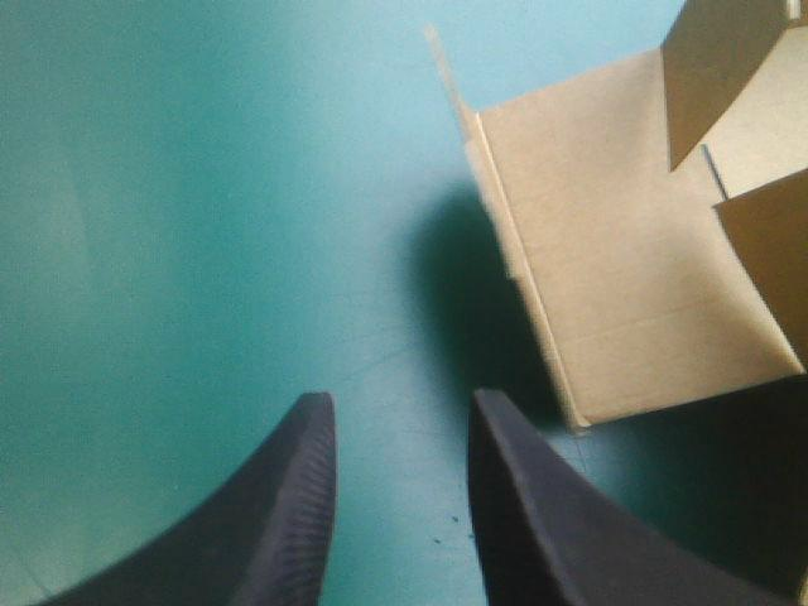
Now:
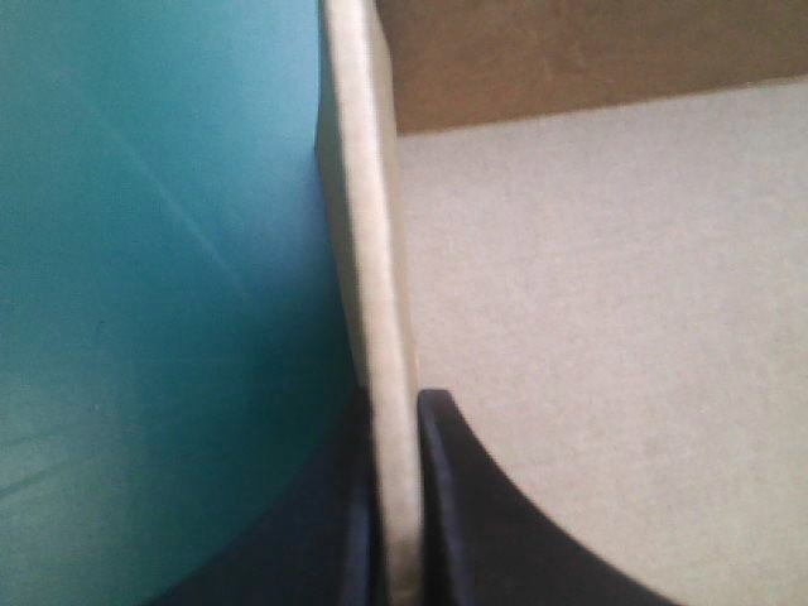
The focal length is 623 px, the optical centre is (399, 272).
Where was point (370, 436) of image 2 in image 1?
on the gripper
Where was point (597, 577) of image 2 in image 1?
on the gripper
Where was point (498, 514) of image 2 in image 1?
on the gripper
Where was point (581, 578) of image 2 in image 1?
on the gripper
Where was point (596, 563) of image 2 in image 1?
on the gripper
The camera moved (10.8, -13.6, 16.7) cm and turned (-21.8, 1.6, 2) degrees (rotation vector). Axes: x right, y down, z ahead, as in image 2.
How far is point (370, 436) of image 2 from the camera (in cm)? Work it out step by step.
Same point in image 1: it moves with the camera, so can't triangulate
Estimated depth ≈ 9.6 cm
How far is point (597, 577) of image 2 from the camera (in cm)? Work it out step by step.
Same point in image 1: it moves with the camera, so can't triangulate
Estimated depth ≈ 6.3 cm
